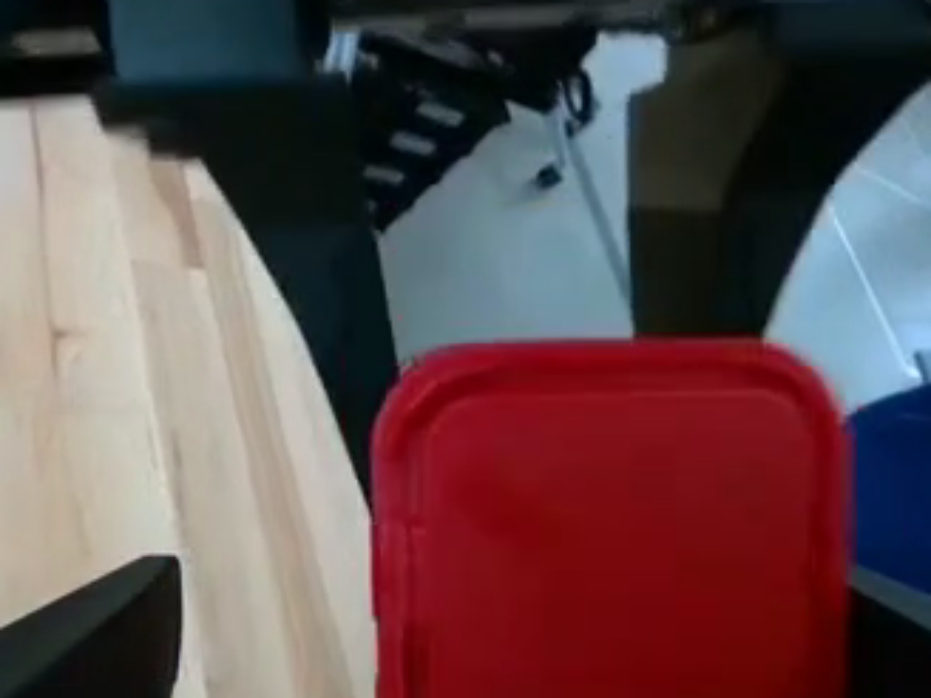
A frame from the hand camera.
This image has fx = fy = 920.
<question>The red lid @ (611, 619) within 9 mm of the fingers' ends? Write 1 for yes and 0 for no.</question>
<answer>0</answer>
